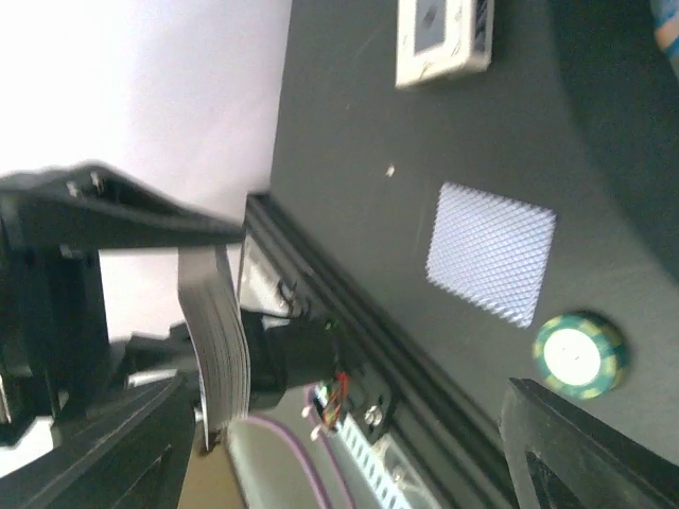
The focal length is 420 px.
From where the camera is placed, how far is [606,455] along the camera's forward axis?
0.059 m

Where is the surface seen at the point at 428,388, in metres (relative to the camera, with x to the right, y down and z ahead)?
(0.071, 0.101, 0.315)

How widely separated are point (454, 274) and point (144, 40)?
1.494 feet

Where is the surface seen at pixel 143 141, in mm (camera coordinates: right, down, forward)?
(-251, -150, 541)

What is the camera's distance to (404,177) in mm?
320

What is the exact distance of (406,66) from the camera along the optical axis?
27.9 cm

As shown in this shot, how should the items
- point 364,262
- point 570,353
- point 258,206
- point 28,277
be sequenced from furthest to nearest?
point 258,206 → point 364,262 → point 570,353 → point 28,277

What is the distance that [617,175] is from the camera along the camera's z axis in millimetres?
188

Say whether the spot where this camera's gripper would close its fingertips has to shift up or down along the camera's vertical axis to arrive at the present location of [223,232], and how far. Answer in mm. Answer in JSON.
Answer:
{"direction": "up", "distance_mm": 43}

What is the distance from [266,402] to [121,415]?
0.990ft

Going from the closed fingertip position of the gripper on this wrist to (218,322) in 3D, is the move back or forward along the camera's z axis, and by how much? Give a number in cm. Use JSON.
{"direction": "forward", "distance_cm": 5.3}

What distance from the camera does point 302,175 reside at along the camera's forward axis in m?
0.471

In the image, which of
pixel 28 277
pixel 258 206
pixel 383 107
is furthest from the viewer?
pixel 258 206

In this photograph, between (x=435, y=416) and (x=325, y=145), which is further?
(x=325, y=145)

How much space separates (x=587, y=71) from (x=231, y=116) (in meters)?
0.474

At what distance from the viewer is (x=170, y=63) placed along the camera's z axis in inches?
20.07

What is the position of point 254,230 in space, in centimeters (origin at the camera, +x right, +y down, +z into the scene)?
(-11.9, -3.7, 61.3)

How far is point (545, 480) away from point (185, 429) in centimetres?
7.5

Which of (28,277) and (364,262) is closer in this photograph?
(28,277)

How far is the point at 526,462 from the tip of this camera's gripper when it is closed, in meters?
0.039

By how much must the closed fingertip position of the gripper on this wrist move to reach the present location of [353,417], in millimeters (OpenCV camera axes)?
(15, 119, 294)

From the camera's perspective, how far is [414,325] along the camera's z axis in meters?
0.321

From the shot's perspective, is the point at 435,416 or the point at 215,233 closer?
the point at 215,233

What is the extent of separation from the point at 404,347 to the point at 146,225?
234 mm

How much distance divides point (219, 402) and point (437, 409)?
0.206 meters

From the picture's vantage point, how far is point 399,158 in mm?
324

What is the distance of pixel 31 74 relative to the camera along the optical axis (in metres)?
0.455
